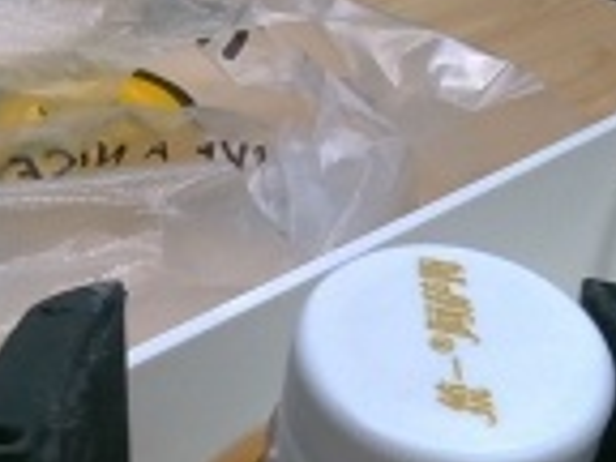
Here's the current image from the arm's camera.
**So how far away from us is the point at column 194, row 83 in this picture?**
0.369 metres.

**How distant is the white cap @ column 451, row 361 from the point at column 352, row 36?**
0.284 metres.

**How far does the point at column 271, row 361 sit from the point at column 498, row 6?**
0.389 metres.

